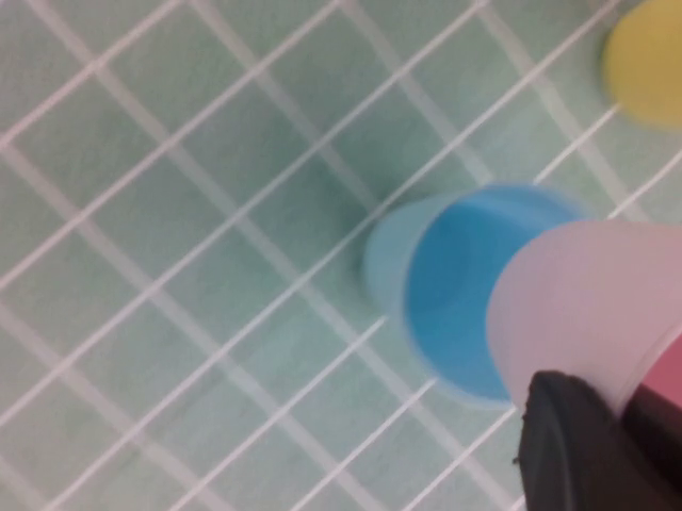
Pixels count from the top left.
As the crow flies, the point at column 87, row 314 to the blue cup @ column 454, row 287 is 14.2 centimeters.
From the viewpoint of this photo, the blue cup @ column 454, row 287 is 26.1 centimeters away.
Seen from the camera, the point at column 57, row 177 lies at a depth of 23.4 centimeters.
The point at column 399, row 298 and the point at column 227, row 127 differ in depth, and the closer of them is the point at column 399, row 298.
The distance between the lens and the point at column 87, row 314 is 24.3 centimeters.
